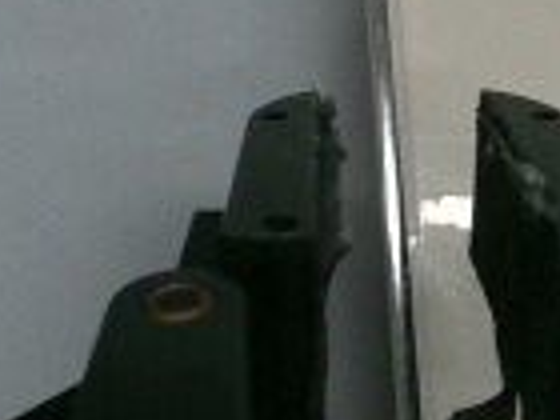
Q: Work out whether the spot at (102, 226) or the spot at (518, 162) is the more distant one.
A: The spot at (102, 226)
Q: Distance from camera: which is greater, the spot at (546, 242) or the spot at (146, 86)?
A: The spot at (146, 86)
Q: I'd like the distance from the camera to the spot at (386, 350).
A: Approximately 113 millimetres
